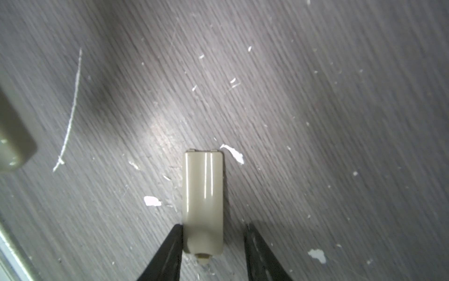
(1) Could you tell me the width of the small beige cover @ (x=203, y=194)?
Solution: I'd estimate 0.9 inches.
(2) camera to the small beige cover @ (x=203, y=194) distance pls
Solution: The depth is 3.5 inches.
